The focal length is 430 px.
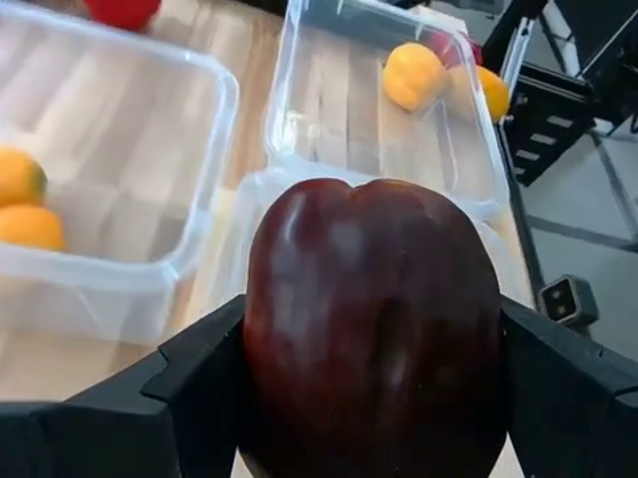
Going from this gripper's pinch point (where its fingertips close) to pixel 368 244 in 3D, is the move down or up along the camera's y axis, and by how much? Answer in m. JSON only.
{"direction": "up", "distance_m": 0.019}

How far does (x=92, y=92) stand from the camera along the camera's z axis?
1.529 ft

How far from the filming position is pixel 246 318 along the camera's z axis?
0.289 ft

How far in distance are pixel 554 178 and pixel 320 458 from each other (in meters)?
2.49

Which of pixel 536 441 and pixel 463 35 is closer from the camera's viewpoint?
pixel 536 441

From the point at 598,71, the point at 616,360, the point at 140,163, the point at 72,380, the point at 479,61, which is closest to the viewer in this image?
the point at 616,360

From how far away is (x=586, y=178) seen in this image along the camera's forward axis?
2.29 m

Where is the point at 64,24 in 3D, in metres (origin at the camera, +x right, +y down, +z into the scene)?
(-0.171, -0.144, 0.292)

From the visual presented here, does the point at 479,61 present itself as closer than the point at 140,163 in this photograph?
No

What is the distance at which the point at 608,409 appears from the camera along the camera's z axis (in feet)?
0.20

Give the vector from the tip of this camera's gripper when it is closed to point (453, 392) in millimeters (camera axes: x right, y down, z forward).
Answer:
(13, 9, -29)

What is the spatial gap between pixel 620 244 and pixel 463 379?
2.46 metres

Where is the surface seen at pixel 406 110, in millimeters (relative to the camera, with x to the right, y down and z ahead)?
(122, -180, 601)

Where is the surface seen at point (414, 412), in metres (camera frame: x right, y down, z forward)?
(0.017, 0.032, 0.078)

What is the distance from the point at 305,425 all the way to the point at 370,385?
1.4cm

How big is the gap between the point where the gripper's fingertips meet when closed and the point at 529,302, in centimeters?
42.6

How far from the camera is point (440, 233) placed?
0.288 ft

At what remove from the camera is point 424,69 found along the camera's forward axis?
53.7cm

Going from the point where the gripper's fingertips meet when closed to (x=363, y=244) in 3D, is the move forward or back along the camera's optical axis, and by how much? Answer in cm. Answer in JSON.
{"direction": "back", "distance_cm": 2.7}

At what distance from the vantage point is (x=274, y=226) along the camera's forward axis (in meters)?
0.09

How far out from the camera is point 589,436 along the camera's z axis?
6.4cm

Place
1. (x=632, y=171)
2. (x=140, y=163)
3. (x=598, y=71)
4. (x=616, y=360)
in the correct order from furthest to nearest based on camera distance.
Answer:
(x=632, y=171), (x=598, y=71), (x=140, y=163), (x=616, y=360)

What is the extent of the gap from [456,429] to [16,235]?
1.075 ft

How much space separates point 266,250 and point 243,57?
545mm

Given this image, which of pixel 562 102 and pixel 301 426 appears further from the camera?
pixel 562 102

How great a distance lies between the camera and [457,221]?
0.09 metres

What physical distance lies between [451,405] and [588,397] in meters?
0.02
